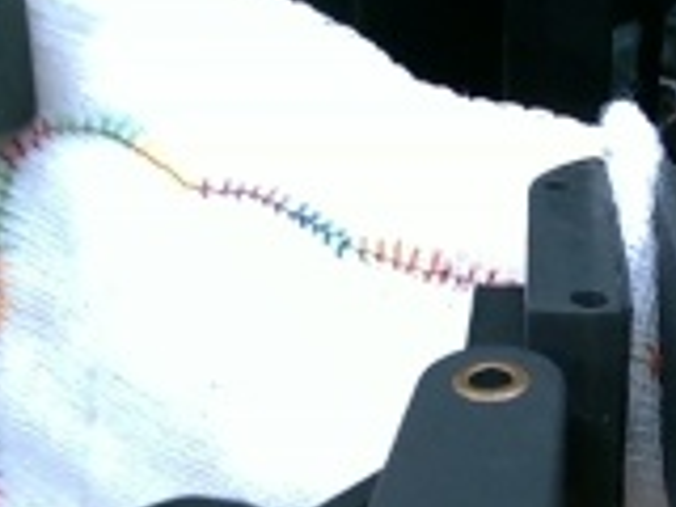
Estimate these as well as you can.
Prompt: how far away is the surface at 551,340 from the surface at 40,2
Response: approx. 4.1 inches

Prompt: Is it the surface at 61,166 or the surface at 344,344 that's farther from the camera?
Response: the surface at 61,166

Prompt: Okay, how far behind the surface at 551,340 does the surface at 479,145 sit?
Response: approx. 2.0 inches

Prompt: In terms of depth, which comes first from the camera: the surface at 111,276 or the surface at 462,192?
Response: the surface at 462,192

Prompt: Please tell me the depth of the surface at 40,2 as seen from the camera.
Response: approx. 5.9 inches

